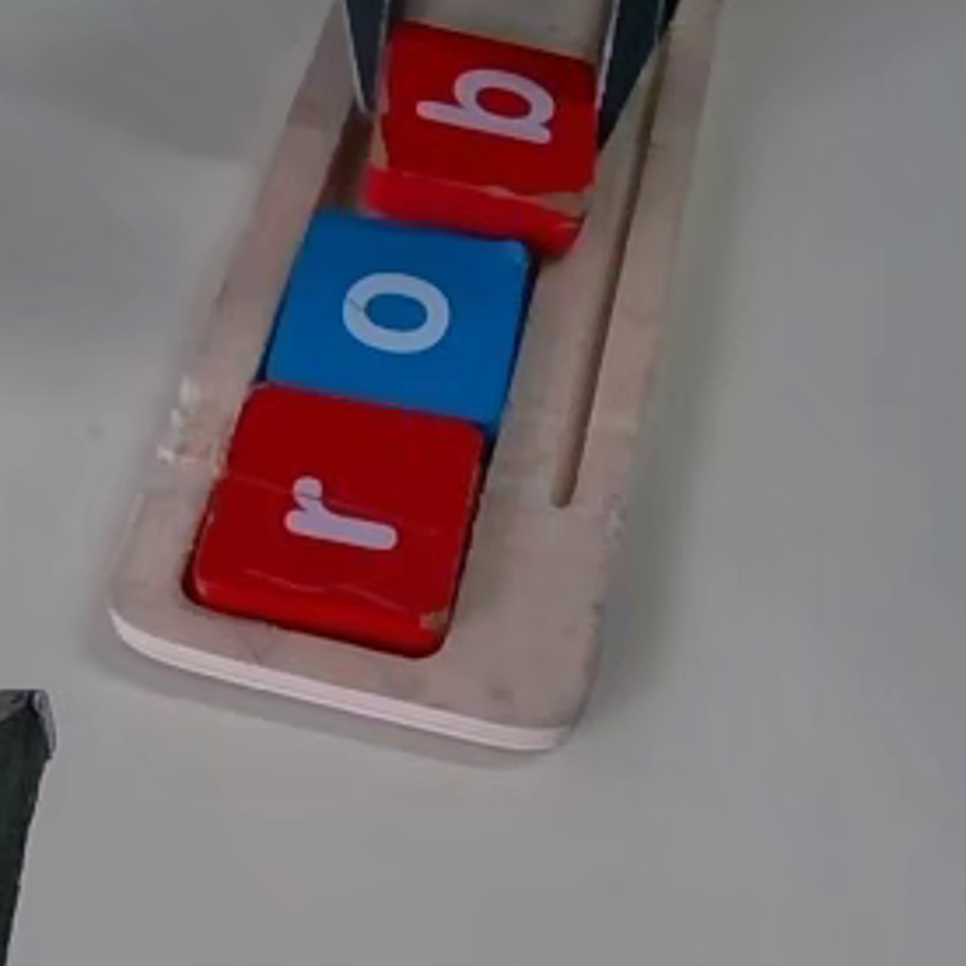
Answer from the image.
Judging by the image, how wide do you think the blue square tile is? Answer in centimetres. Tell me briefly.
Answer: I'd put it at 3.1 centimeters.
